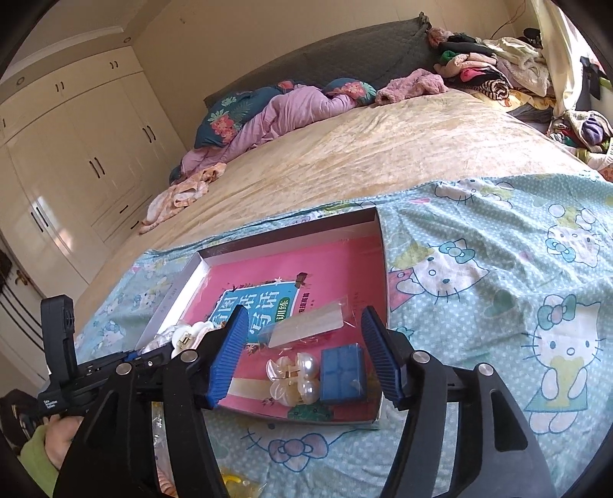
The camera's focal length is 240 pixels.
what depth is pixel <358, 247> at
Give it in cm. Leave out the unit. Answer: 27.8
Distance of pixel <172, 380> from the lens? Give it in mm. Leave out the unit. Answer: 61
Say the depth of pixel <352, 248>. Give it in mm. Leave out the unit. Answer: 281
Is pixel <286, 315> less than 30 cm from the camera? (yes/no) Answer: Yes.
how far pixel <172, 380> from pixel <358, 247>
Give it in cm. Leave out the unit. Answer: 24.8
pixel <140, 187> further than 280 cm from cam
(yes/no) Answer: No.
